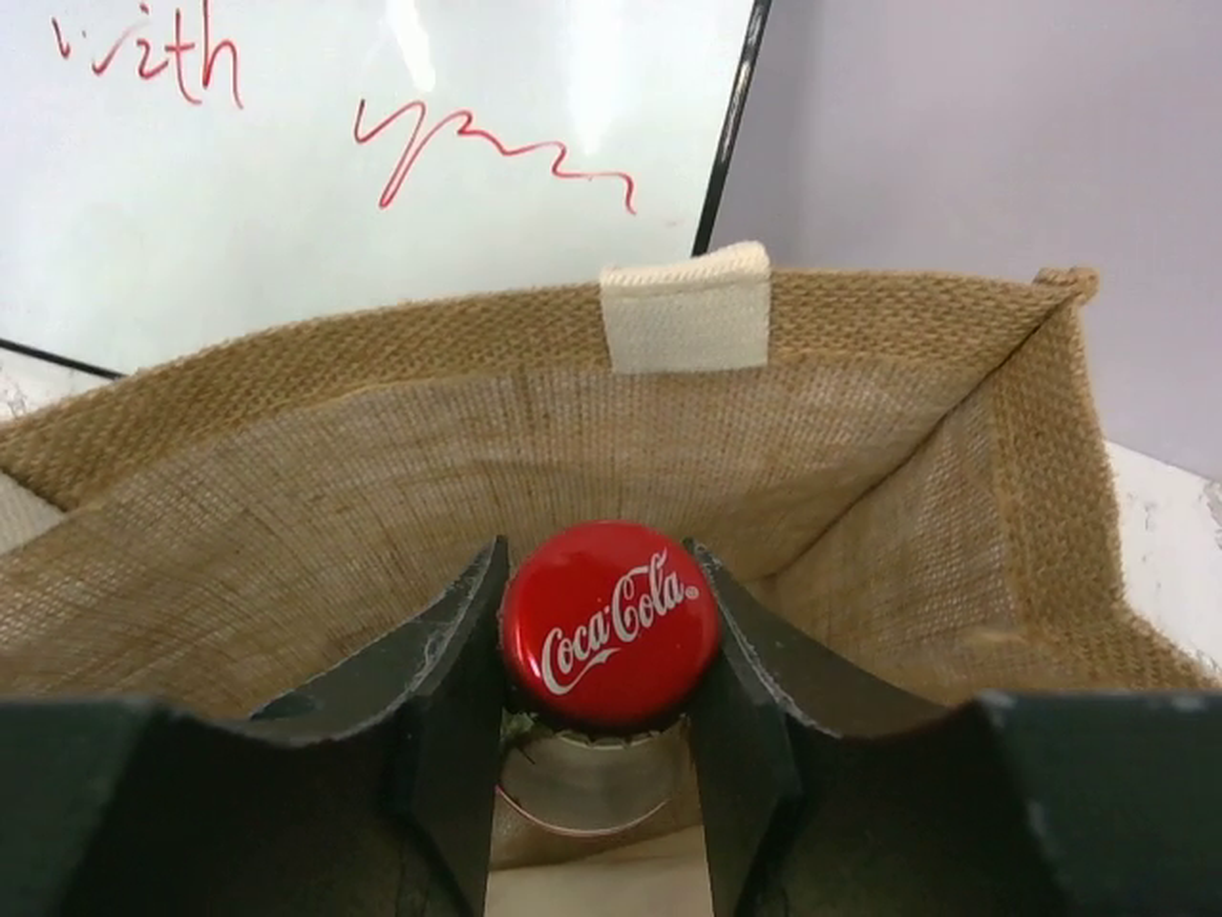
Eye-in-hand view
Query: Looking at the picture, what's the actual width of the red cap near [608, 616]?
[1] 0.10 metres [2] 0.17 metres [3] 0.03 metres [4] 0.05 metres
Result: [3] 0.03 metres
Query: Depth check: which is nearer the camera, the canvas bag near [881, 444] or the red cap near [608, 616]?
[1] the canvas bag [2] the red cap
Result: [2] the red cap
